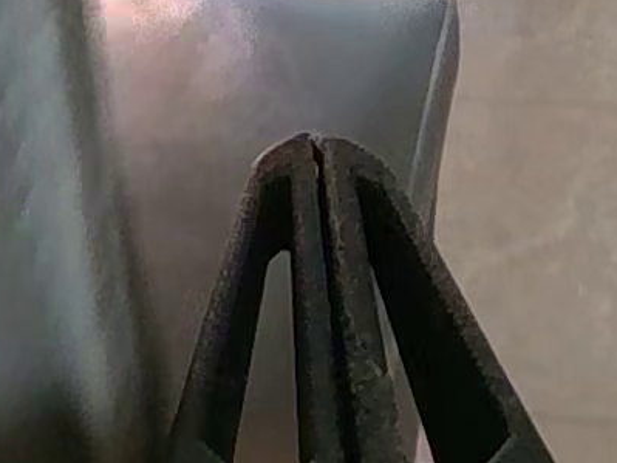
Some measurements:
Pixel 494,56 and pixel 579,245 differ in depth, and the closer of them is pixel 579,245.
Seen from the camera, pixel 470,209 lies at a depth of 1.26 m.
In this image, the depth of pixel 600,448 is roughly 0.98 m.
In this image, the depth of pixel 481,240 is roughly 1.21 m.
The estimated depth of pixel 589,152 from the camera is 1.34 m.
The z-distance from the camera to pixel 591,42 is 1.53 m.
